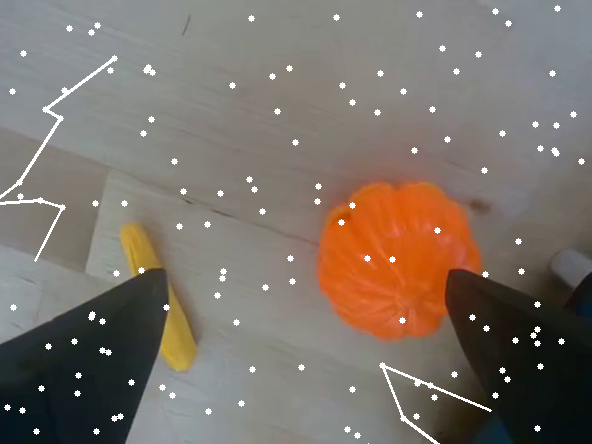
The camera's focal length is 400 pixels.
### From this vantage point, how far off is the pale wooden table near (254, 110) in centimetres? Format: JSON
{"result_cm": 13.3}

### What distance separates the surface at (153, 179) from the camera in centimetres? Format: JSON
{"result_cm": 14.2}

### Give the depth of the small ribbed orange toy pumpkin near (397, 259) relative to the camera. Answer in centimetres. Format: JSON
{"result_cm": 11.9}

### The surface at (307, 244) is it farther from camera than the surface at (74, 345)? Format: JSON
{"result": true}

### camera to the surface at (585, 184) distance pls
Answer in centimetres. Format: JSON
{"result_cm": 13.9}

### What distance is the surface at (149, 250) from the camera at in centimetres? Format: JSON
{"result_cm": 14.9}

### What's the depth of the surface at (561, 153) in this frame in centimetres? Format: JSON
{"result_cm": 13.6}

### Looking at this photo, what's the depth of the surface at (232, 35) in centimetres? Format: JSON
{"result_cm": 12.5}

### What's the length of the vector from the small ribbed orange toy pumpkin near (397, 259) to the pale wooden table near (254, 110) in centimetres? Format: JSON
{"result_cm": 6.7}

